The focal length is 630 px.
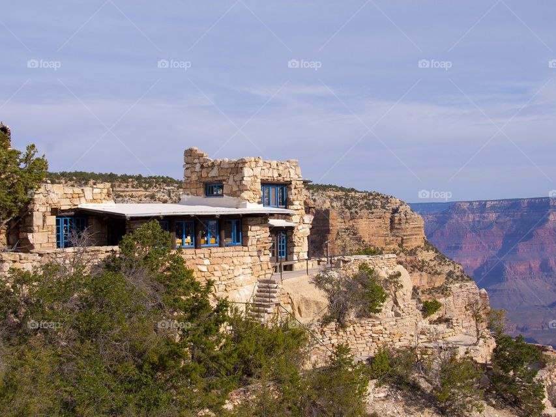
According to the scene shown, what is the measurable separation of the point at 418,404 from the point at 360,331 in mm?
3401

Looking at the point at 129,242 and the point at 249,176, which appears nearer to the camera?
the point at 129,242

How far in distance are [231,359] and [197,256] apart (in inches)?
170

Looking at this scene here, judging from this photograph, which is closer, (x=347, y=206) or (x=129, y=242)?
(x=129, y=242)

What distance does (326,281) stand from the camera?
23668 mm

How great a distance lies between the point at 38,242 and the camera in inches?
797

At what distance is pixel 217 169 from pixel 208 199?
144cm

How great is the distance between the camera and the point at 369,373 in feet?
70.7

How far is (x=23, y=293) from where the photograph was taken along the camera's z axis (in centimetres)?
1681

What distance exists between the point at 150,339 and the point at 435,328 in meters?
14.2

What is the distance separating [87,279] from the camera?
1732cm

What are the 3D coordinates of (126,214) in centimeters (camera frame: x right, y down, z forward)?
(-474, 17, 1989)

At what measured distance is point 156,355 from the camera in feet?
54.5

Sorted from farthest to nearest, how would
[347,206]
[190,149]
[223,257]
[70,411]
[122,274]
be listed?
[347,206]
[190,149]
[223,257]
[122,274]
[70,411]

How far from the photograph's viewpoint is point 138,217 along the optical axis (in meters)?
20.7

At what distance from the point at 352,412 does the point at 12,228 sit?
1232cm

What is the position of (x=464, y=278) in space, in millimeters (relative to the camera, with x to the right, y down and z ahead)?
(19023, 7153, 63904)

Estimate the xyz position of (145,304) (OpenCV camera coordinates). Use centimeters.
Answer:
(-377, 274, 1804)

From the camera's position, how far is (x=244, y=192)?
25.4 metres

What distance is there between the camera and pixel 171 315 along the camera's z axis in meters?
18.6

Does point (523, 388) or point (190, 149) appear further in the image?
point (190, 149)

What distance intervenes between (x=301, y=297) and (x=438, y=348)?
18.0 feet

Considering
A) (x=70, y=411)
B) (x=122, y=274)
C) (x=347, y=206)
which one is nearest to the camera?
(x=70, y=411)
